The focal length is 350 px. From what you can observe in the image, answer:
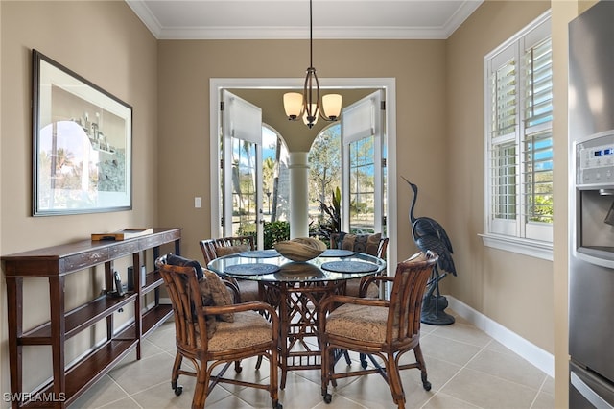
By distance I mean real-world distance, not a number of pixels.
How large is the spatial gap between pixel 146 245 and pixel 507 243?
291 centimetres

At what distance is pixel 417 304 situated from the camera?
196cm

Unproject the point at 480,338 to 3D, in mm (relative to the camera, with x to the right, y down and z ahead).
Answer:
(1490, 1152, 2996)

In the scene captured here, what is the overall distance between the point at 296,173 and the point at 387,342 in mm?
4548

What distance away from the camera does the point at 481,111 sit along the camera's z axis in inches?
125

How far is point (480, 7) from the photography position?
3182 millimetres

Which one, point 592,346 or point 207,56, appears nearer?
point 592,346

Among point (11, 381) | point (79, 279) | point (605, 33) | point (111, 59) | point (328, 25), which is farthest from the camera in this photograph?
point (328, 25)

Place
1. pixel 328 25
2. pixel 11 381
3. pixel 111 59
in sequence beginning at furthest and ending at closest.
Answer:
pixel 328 25
pixel 111 59
pixel 11 381

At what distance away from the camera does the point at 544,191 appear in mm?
2449

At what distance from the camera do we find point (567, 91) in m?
1.32

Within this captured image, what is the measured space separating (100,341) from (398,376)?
2.28m

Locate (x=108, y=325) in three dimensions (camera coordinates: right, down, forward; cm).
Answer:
(-157, 96, 276)

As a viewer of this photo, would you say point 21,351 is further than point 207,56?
No

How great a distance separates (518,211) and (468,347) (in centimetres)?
115

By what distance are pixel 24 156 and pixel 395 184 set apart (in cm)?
319

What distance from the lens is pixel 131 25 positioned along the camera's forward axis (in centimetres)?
324

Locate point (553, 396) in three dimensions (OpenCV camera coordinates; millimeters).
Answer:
(1481, 1158, 2096)

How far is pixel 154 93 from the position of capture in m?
3.74

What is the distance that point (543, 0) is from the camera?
2.43 metres

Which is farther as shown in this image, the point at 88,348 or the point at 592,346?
the point at 88,348

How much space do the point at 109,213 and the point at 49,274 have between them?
3.62 ft

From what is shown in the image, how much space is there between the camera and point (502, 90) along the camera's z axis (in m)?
2.92
